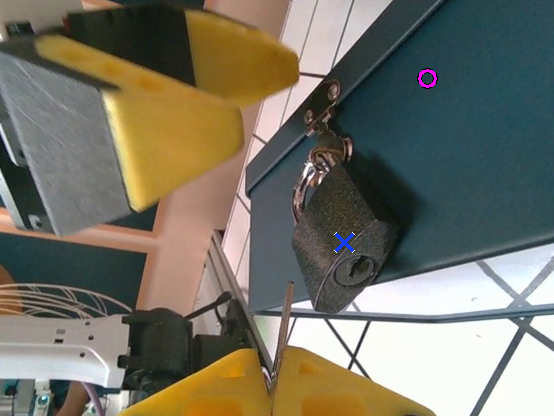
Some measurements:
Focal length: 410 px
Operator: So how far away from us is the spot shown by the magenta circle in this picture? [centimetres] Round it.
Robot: 10 centimeters
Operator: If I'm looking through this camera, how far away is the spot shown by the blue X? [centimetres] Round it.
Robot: 10 centimeters
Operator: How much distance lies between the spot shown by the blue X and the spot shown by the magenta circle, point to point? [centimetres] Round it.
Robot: 4 centimeters
